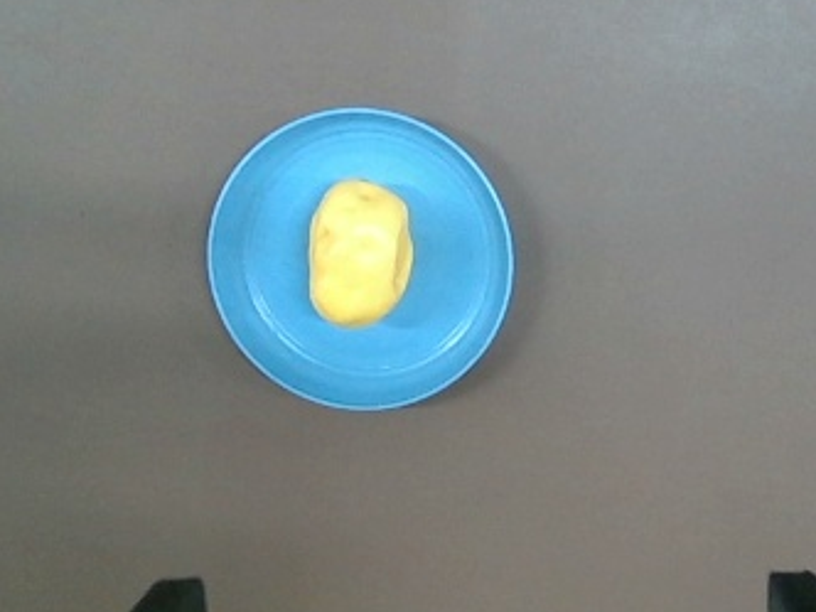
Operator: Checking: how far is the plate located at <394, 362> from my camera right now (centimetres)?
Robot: 64.4 cm
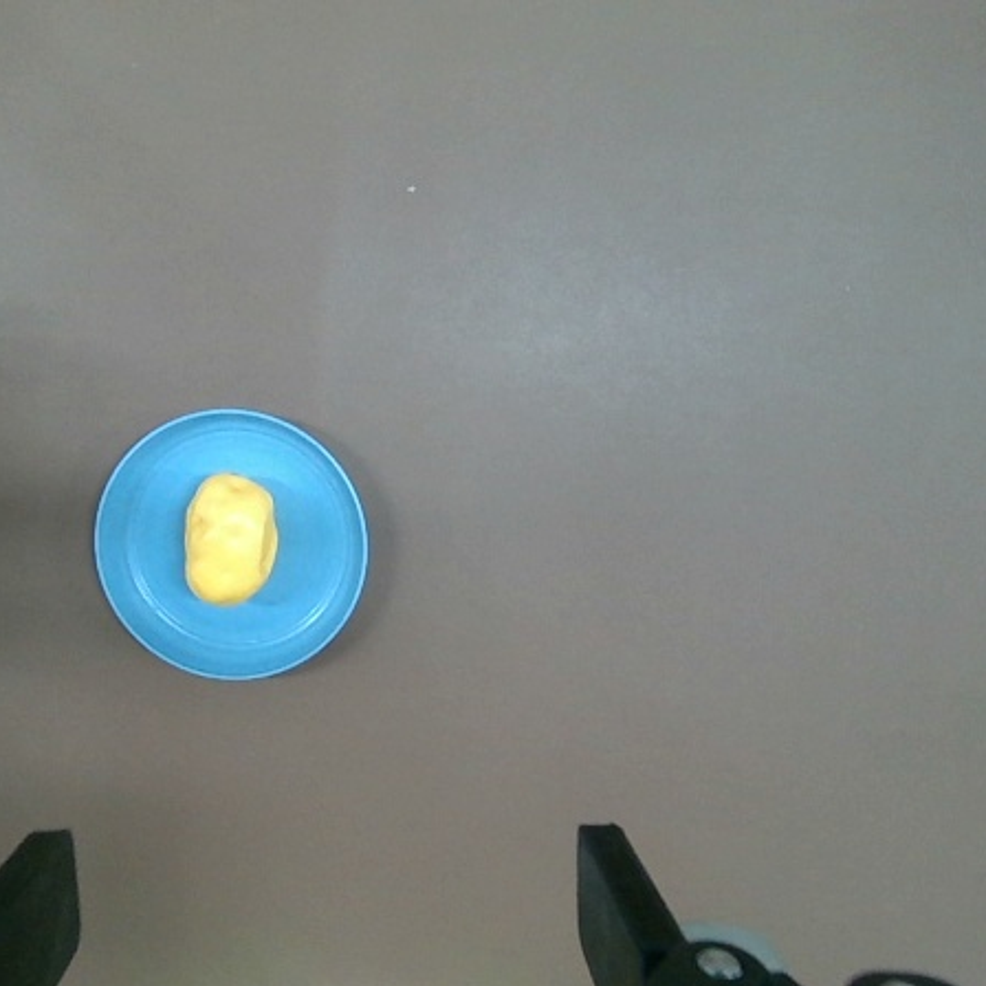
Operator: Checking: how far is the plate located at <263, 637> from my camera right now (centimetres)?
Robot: 64.4 cm
